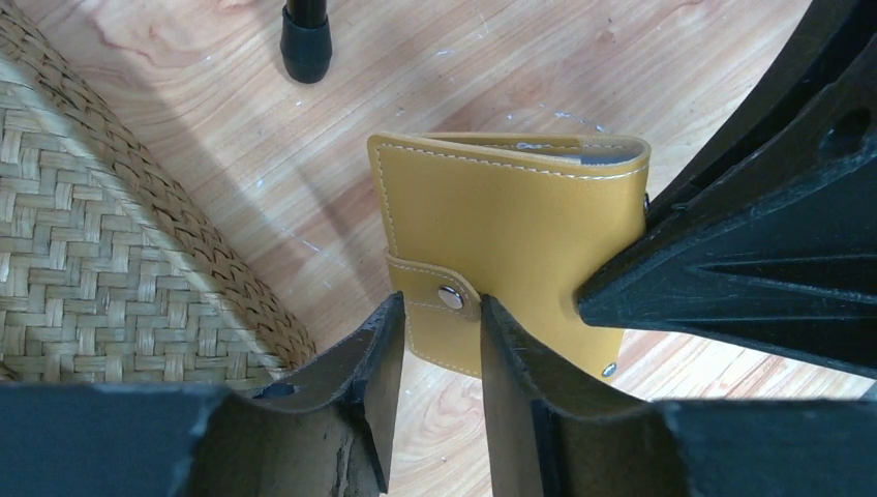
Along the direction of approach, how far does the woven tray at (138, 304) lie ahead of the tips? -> approx. 0.010 m
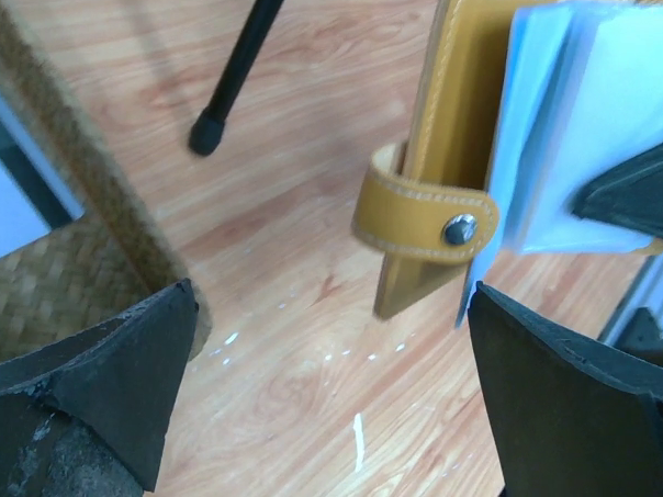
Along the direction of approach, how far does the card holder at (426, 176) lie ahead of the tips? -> approx. 0.011 m
